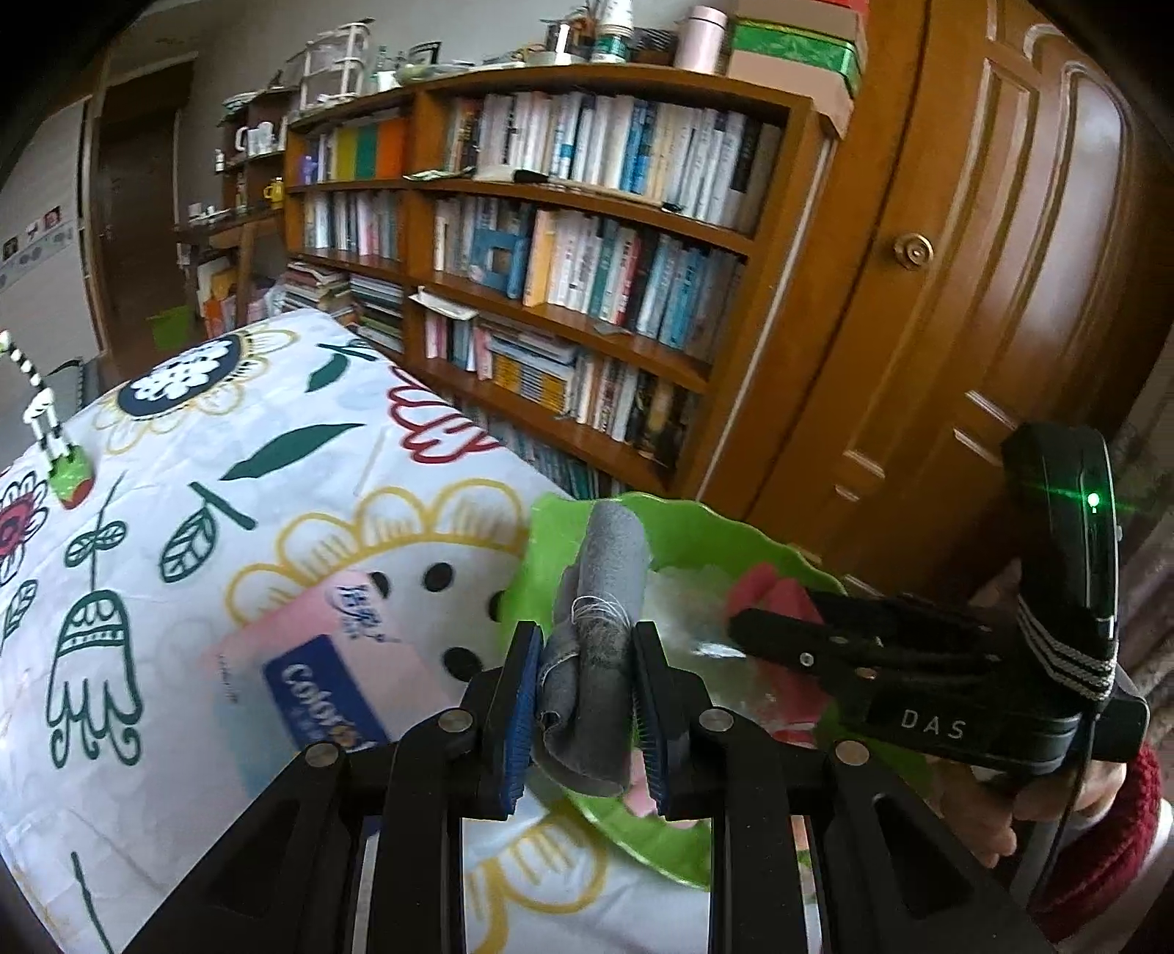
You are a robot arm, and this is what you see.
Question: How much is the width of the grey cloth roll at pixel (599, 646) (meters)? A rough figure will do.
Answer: 0.02 m

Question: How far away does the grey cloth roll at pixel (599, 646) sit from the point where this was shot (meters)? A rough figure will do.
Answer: 0.11 m

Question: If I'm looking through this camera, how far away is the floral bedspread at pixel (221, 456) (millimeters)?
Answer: 248 mm

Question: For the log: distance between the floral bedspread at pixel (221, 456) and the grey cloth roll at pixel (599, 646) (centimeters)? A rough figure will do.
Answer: 31 cm

